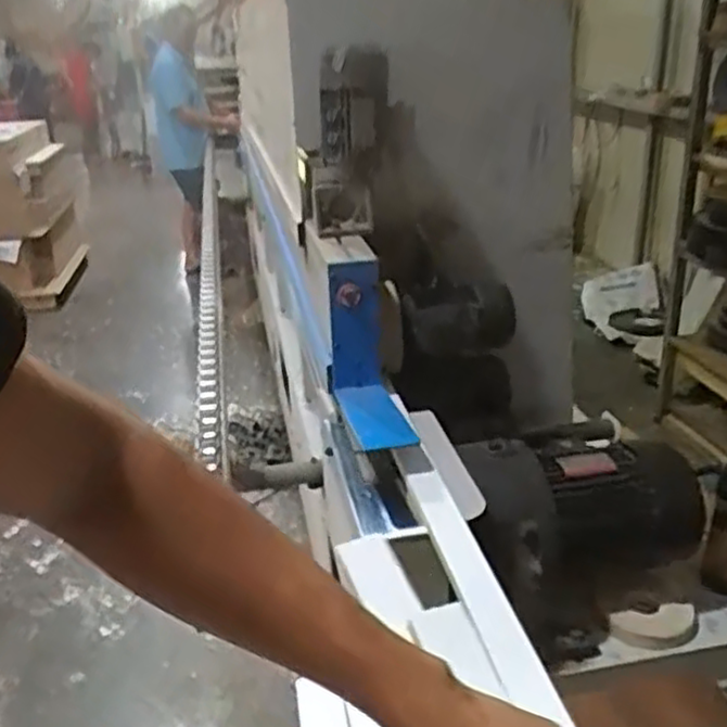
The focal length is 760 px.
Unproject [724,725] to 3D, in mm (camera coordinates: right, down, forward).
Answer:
(340, 341, 716)

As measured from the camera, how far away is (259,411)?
9.346 feet

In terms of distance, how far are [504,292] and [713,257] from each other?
1.422 m

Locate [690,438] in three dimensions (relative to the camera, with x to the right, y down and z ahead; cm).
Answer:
(106.4, 24.5, 247.5)

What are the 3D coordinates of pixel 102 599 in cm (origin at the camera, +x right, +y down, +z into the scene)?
(-68.3, 61.7, 198.9)

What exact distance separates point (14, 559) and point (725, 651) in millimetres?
1867

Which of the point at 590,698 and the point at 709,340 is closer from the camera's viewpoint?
the point at 590,698

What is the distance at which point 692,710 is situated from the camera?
0.736 meters

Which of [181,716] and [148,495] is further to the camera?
[181,716]

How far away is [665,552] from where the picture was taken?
46.25 inches

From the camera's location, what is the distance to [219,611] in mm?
476

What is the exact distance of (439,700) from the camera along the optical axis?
466 millimetres

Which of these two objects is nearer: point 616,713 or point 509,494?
point 616,713

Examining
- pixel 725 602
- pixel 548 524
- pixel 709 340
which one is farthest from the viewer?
pixel 709 340

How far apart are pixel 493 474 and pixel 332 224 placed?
49.8 centimetres

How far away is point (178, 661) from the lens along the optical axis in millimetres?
1823

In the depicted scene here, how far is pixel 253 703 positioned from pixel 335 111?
1.283 meters

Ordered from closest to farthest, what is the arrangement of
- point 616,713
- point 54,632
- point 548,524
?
point 616,713
point 548,524
point 54,632

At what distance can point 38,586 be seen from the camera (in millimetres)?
2067

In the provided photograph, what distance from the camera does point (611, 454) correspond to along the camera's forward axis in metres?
1.143

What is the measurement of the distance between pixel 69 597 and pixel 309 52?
5.041 ft

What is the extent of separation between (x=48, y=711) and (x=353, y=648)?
163.2cm

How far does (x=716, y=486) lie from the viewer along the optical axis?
1.186 m
